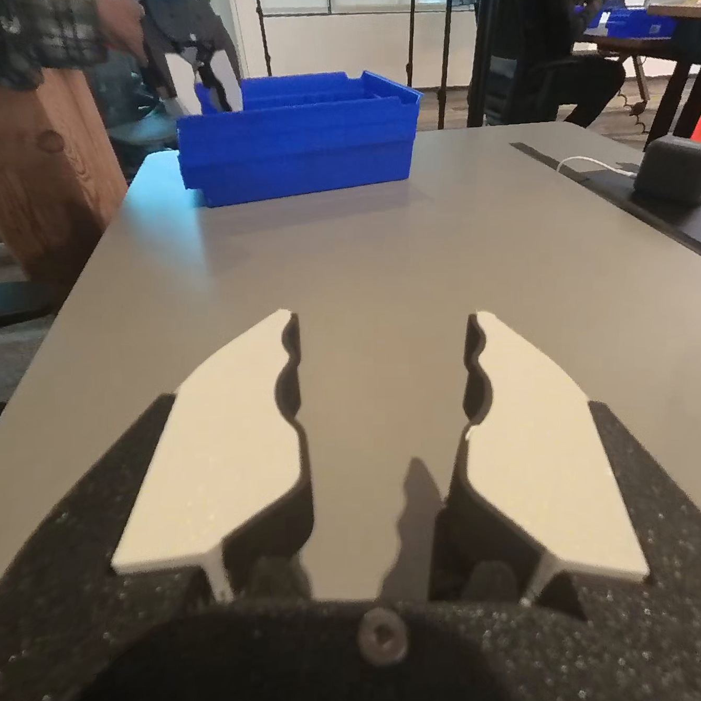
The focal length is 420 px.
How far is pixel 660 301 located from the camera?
1.084ft

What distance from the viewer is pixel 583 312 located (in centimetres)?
32.6

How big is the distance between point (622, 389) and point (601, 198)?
0.342 metres

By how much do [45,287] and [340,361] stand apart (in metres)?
0.423

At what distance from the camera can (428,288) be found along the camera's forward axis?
36.5 cm

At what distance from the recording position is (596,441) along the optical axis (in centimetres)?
7.8

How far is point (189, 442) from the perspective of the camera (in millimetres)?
83

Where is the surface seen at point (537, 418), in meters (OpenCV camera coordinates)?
(0.039, 0.014, 0.084)

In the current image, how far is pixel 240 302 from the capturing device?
1.203ft

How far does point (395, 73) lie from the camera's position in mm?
4616

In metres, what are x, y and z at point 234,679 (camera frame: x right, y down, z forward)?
(-0.012, 0.035, 0.047)

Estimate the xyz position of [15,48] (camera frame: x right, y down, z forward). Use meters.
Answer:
(-0.353, -0.322, 0.478)

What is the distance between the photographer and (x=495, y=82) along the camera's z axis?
2.300m

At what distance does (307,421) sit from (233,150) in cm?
36.1

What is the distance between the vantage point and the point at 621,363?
280 millimetres

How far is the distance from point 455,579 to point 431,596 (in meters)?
0.013
